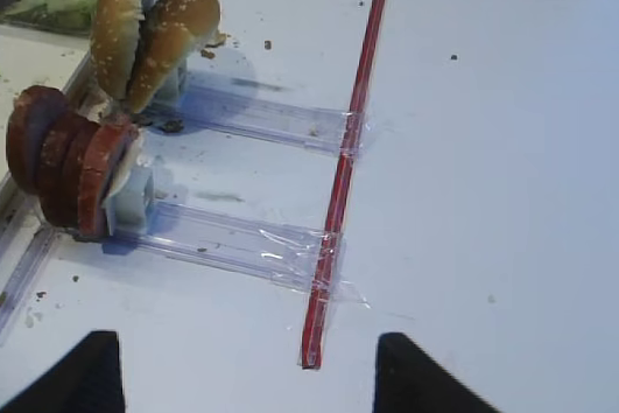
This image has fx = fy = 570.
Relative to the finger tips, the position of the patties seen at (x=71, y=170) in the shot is higher.
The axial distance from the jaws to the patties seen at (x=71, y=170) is 0.19 m.
